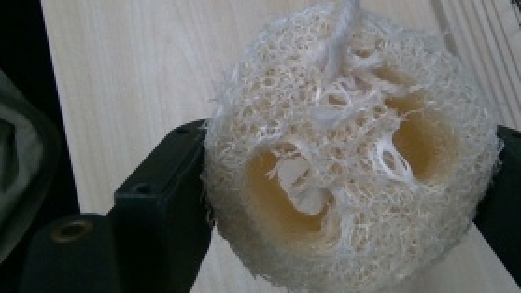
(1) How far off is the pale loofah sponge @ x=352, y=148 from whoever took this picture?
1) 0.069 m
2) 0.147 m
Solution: 1
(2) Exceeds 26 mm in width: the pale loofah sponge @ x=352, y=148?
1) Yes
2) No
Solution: 1
